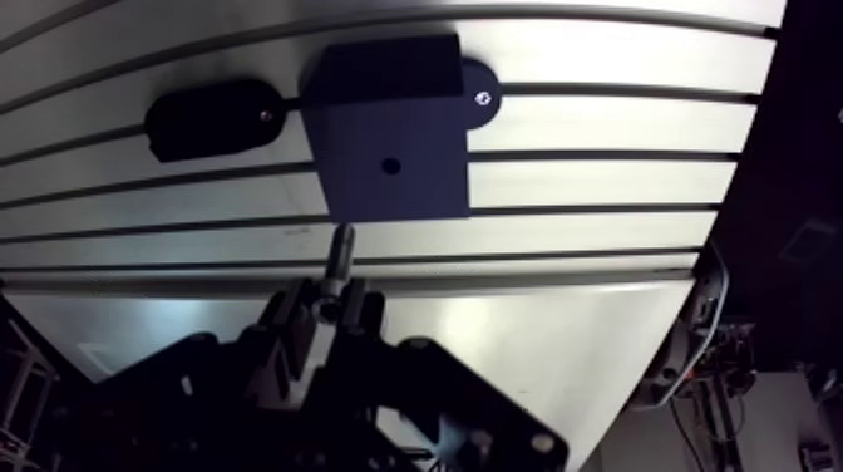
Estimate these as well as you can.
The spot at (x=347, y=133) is 70mm above the table.
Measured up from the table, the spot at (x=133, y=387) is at 213mm.
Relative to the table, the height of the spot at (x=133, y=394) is 215mm.
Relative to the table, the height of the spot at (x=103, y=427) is 227mm.
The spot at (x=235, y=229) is 0mm above the table.
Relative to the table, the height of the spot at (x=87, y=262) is 0mm.
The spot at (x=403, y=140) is 70mm above the table.
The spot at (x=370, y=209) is 71mm above the table.
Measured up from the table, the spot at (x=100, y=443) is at 231mm.
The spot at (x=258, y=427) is 221mm above the table.
